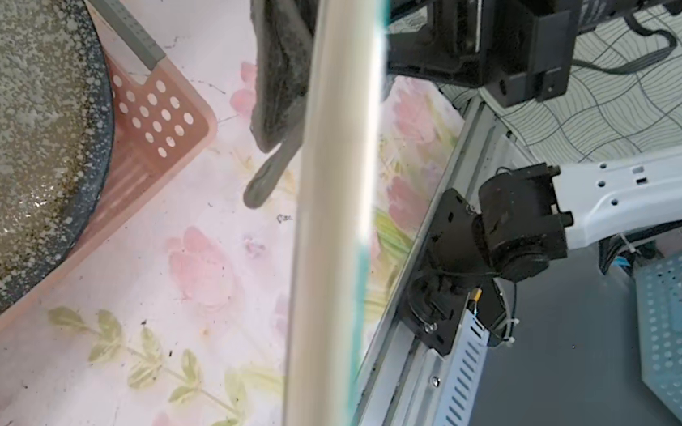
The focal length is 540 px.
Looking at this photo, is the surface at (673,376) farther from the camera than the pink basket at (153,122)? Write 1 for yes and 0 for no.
1

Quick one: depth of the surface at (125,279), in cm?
38.8 cm

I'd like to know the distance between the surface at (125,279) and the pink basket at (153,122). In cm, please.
11.4 cm

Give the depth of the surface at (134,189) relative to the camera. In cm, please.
41.4 cm

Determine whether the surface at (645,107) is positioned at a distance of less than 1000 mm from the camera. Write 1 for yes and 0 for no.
1

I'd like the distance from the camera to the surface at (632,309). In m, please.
0.842 m

